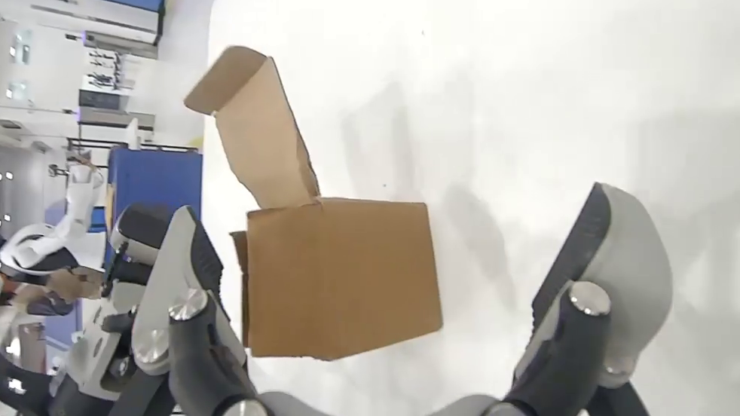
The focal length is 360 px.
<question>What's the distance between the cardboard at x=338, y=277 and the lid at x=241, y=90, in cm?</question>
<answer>12.4 cm.</answer>
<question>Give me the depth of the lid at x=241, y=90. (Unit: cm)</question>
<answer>21.4 cm.</answer>
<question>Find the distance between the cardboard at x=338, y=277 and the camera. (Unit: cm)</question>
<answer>18.4 cm.</answer>
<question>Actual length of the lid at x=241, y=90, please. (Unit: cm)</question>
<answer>9.6 cm.</answer>
